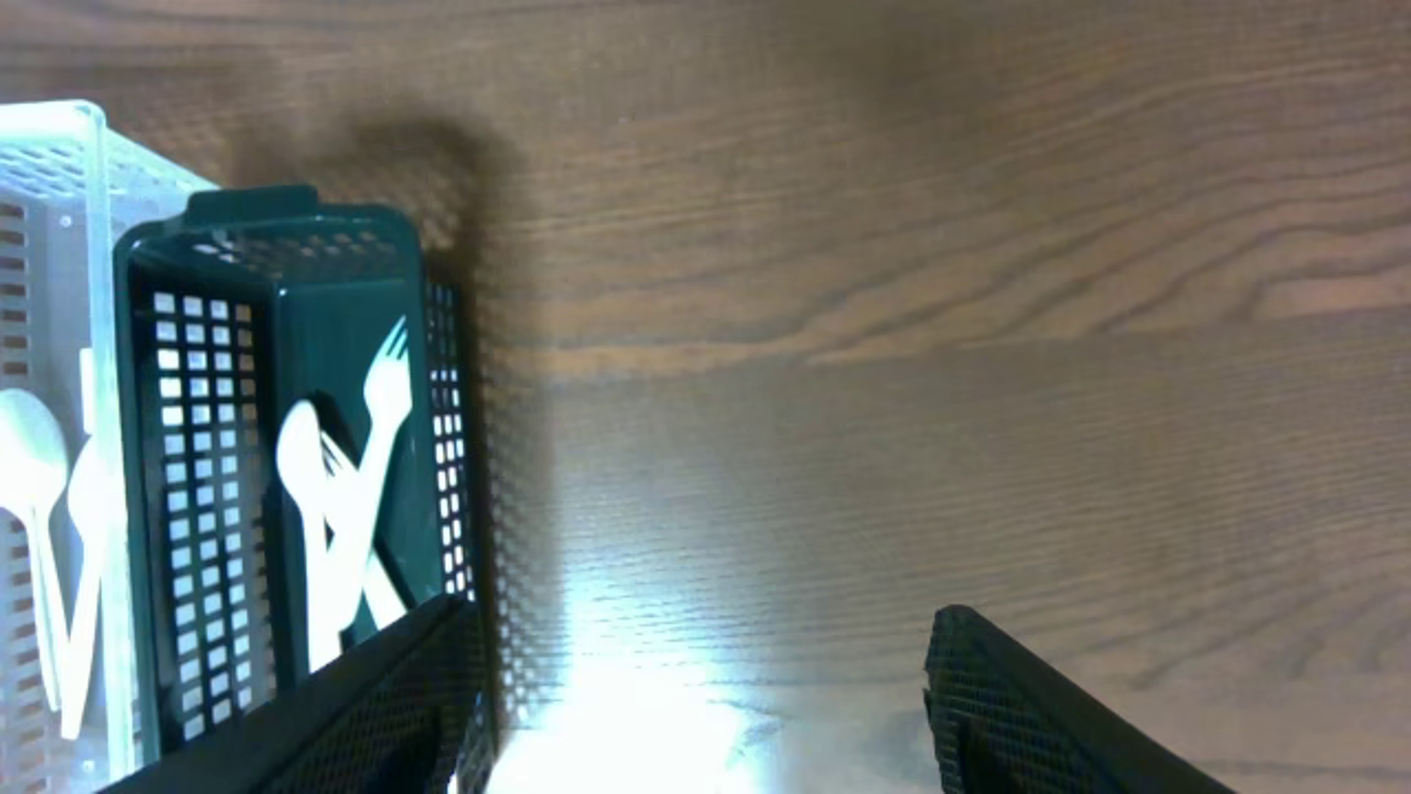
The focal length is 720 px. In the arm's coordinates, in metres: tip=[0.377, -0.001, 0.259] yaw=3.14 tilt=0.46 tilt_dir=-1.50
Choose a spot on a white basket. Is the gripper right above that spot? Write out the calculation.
White basket: at (111, 188)
Going straight down, the gripper lands at: (721, 478)
Error right in the picture ≈ -0.251 m
Error up in the picture ≈ 0.124 m
Picture right, in the arm's axes = (cos(yaw), sin(yaw)) = (cos(3.14), sin(3.14)) = (-1.000, 0.002)
Picture up, in the arm's axes = (-sin(yaw), cos(yaw)) = (-0.002, -1.000)
Move = error right * picture right + error up * picture up = -0.251 * (-1.000, 0.002) + 0.124 * (-0.002, -1.000) = (0.251, -0.125) m
Target = tip + move = (0.377, -0.001) + (0.251, -0.125) = (0.628, -0.126) m
Length of the move = sqrt(0.251^2 + (-0.125)^2) = 0.280 m
Lined up (within 0.02 m)? 0.280 >= 0.02, so no
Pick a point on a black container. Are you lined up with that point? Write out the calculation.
Black container: at (267, 285)
Going straight down, the gripper lands at: (721, 478)
Error right in the picture ≈ -0.228 m
Error up in the picture ≈ 0.096 m
Picture right, in the arm's axes = (cos(yaw), sin(yaw)) = (cos(3.14), sin(3.14)) = (-1.000, 0.002)
Picture up, in the arm's axes = (-sin(yaw), cos(yaw)) = (-0.002, -1.000)
Move = error right * picture right + error up * picture up = -0.228 * (-1.000, 0.002) + 0.096 * (-0.002, -1.000) = (0.228, -0.096) m
Target = tip + move = (0.377, -0.001) + (0.228, -0.096) = (0.605, -0.097) m
Length of the move = sqrt(0.228^2 + (-0.096)^2) = 0.247 m
Lined up (within 0.02 m)? 0.247 >= 0.02, so no
